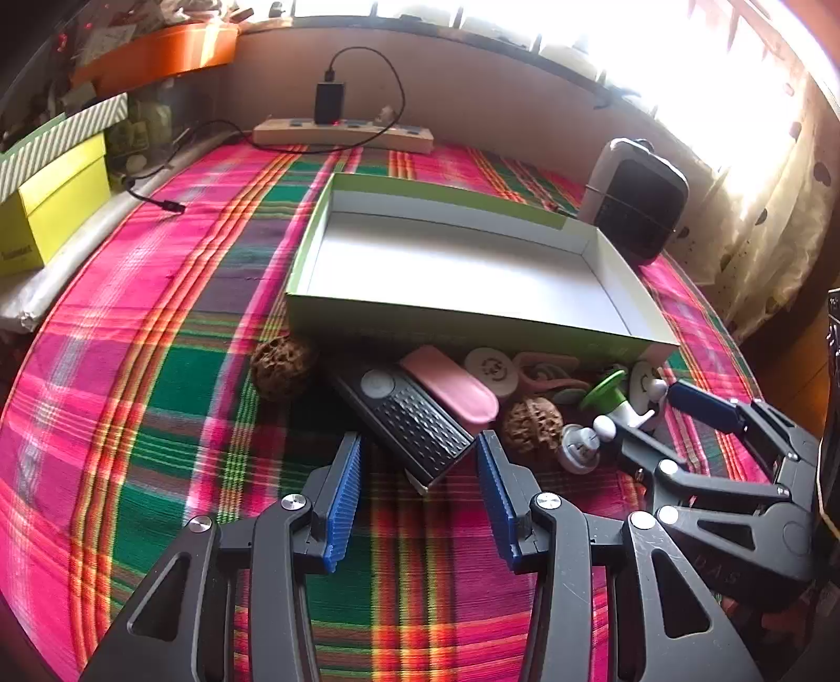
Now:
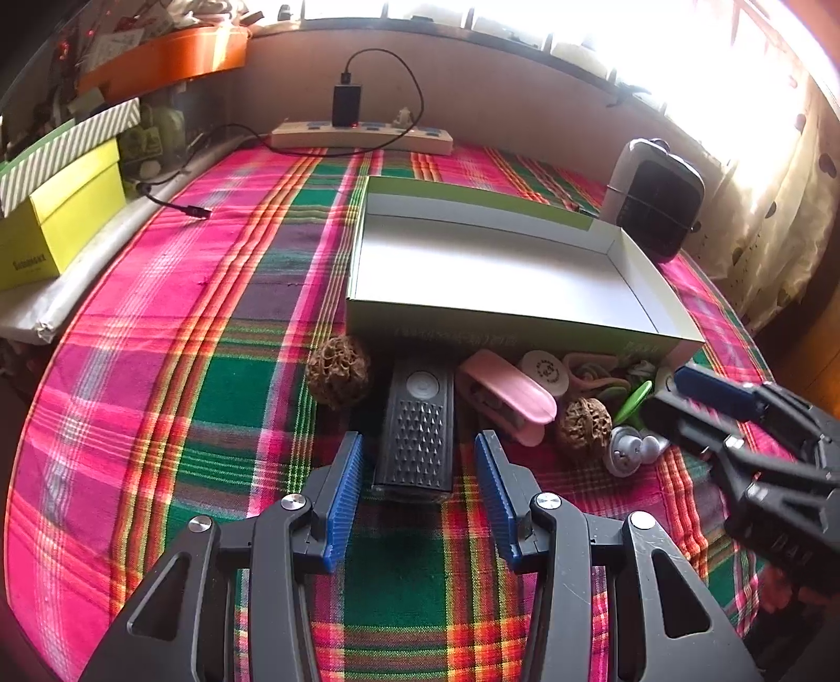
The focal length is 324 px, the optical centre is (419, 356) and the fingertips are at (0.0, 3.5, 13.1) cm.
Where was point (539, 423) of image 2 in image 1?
[478, 423]
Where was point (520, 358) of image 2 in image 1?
[464, 355]
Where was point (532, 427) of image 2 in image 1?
[471, 428]
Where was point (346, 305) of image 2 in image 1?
[288, 297]
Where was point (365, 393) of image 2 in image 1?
[305, 386]
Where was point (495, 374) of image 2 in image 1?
[434, 372]
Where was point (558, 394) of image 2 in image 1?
[504, 394]
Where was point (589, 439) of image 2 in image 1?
[535, 443]
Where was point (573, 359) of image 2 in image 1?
[526, 358]
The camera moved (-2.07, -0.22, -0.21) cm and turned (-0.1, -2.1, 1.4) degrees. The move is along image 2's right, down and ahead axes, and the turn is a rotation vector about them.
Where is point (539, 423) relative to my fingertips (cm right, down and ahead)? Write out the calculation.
Same point in image 1: (478, 423)
Lens distortion: too large to triangulate
Depth by eye ≈ 11.9 cm
Right of the camera ≈ 4.7 cm
Down from the camera ≈ 2.6 cm
From the fingertips = (right, down, depth) - fingertips = (4.7, 2.6, 11.9) - (0.0, 3.5, 13.1) = (4.7, -0.9, -1.2) cm
Between the fingers? maybe
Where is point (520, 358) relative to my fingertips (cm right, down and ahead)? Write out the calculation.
Same point in image 1: (464, 355)
Lens distortion: small
Without the rotation = (464, 355) rotated by (0.1, 2.1, -1.4) degrees = (476, 353)
Shift in x = 476 - 520 = -44 px
Pixels from centre = 476 - 419 = 57 px
Depth = (focal length × move right - pixels from centre × move ahead) / shift = (324 × (-2.07) - 57 × (-0.21)) / (-44) = (-670.68 - (-11.97)) / (-44) = -658.71 / (-44) = 15.0 cm
Right of the camera = (x - centre x) × depth / focal length = (520 - 419) × 15.0 / 324 = 4.7 cm
Down from the camera = (y - centre y) × depth / focal length = (358 - 356) × 15.0 / 324 = 0.1 cm
From the fingertips = (right, down, depth) - fingertips = (4.7, 0.1, 15.0) - (0.0, 3.5, 13.1) = (4.7, -3.4, 1.9) cm
Between the fingers? no
